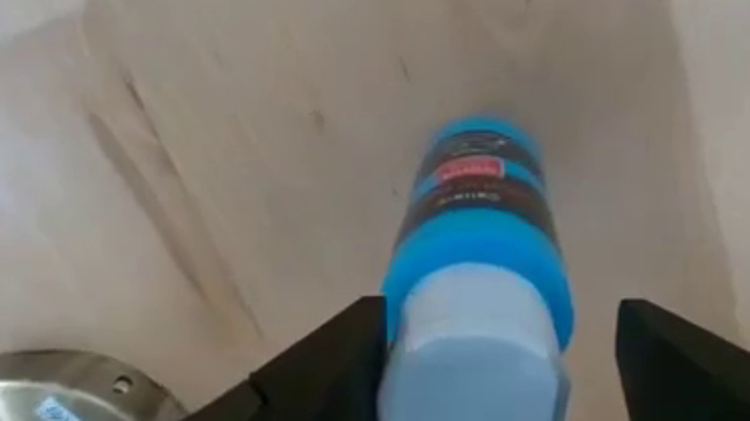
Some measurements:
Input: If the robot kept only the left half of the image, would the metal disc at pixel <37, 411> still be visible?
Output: yes
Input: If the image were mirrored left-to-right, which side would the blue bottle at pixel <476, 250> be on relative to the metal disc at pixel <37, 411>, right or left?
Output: left
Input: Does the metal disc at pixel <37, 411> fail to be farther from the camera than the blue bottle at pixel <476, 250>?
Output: no
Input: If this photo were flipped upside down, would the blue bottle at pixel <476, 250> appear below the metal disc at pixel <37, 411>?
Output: yes
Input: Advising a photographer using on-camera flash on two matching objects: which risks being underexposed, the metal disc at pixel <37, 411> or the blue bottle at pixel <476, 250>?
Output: the metal disc
